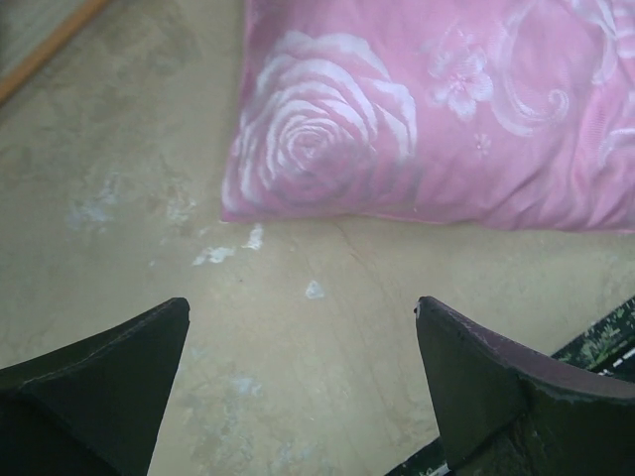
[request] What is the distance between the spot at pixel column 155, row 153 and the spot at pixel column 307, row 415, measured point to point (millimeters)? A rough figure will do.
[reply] ~274 millimeters
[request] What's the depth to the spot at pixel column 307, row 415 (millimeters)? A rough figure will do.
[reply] ~356 millimeters
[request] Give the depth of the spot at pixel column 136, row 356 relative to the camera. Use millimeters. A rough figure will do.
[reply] ~105 millimeters
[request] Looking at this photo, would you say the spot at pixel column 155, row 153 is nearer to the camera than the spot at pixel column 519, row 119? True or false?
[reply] False
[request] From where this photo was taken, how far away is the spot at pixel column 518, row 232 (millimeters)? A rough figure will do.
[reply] ~341 millimeters
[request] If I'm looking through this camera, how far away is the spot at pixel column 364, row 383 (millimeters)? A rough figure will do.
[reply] ~353 millimeters
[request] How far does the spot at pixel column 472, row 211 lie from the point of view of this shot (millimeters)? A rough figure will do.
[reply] ~275 millimeters
